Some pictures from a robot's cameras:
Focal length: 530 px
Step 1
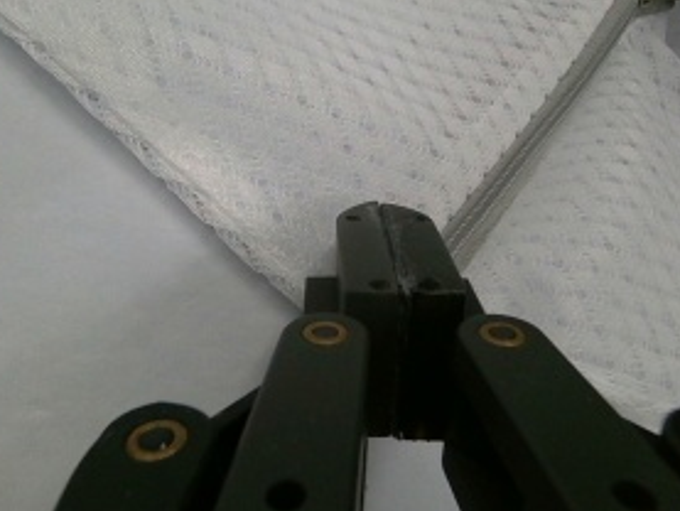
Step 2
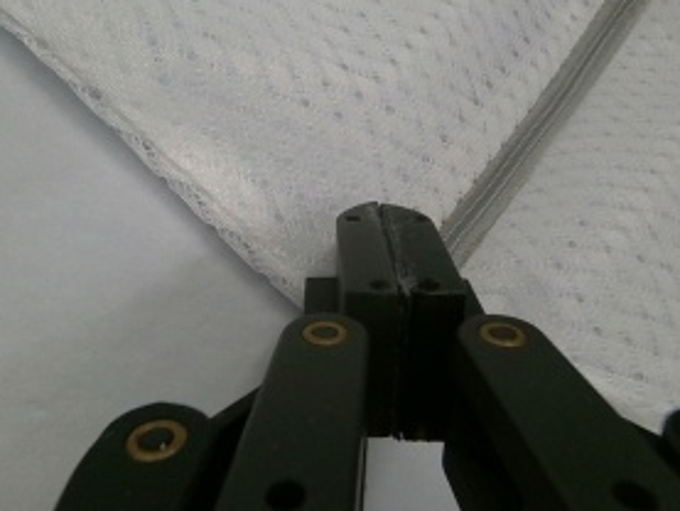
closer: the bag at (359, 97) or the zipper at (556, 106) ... the bag
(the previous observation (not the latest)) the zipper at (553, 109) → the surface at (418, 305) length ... 9.7 centimetres
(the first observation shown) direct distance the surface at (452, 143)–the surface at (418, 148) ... 1.0 centimetres
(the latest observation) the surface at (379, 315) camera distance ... 7.7 centimetres
